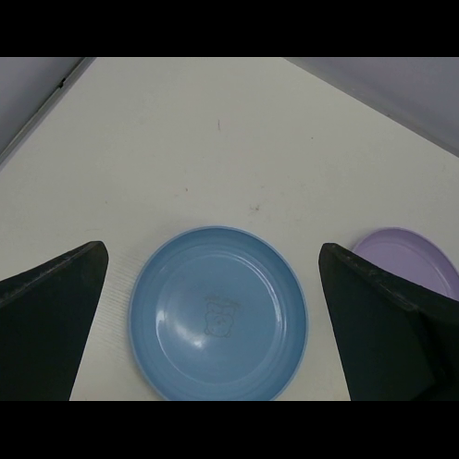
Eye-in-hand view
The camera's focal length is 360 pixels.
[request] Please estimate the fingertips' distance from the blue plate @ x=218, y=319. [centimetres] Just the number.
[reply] 27.2
